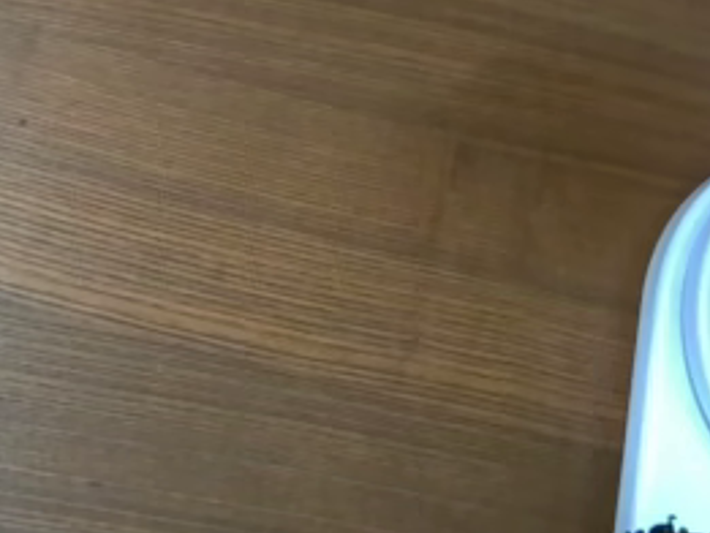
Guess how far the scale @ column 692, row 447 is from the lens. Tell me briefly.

In camera coordinates, the scale @ column 692, row 447 has a depth of 32.5 centimeters.

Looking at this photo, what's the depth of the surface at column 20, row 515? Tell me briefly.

The camera is separated from the surface at column 20, row 515 by 28.5 centimeters.

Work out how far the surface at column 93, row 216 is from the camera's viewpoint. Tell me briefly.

The camera sees the surface at column 93, row 216 at a depth of 30.8 centimeters.

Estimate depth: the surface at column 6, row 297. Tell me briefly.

Along the camera's viewing axis, the surface at column 6, row 297 is 29.5 centimeters out.

